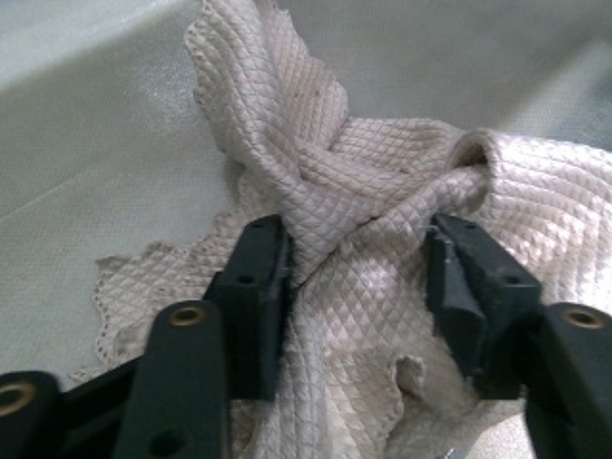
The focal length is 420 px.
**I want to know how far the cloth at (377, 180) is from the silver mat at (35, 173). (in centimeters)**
9.9 centimeters

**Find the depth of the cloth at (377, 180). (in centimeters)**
10.9 centimeters

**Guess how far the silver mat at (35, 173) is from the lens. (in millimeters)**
125 millimeters

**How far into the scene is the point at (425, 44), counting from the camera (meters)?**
0.160 meters

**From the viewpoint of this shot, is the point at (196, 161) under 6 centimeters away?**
no

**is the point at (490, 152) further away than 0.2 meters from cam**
no

